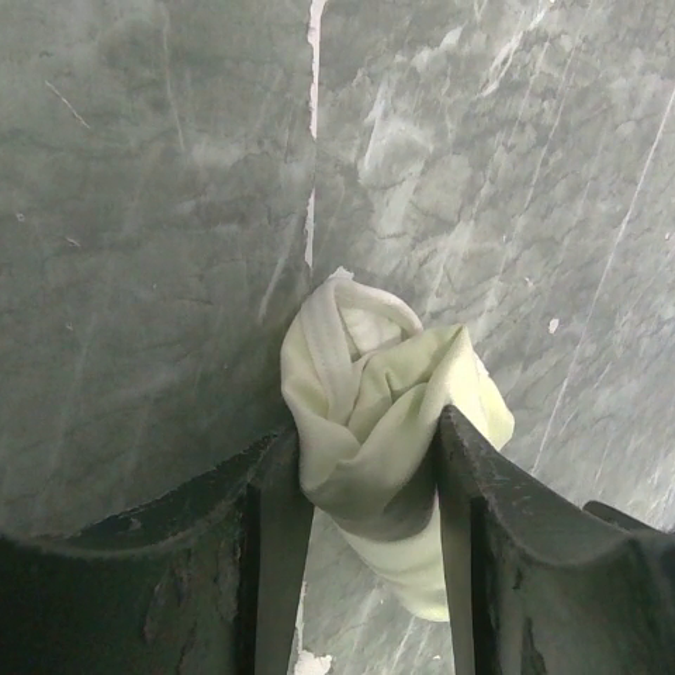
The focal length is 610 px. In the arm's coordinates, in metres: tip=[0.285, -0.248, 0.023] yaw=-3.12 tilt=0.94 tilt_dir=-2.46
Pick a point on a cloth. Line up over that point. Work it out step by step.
Cloth: at (376, 371)
Spot straight below the gripper: (337, 396)
Error right in the image ≈ -0.001 m
Error up in the image ≈ 0.012 m
Image right, in the arm's axes = (cos(yaw), sin(yaw)) = (cos(-3.12), sin(-3.12)) = (-1.000, -0.022)
Image up, in the arm's axes = (-sin(yaw), cos(yaw)) = (0.022, -1.000)
Move = error right × image right + error up × image up = -0.001 × (-1.000, -0.022) + 0.012 × (0.022, -1.000) = (0.001, -0.012) m
Target = tip + move = (0.285, -0.248) + (0.001, -0.012) = (0.286, -0.260) m
Length of the move = √(0.001² + (-0.012)²) = 0.012 m
Lined up before moving (within 0.02 m)? 0.012 < 0.02, so yes
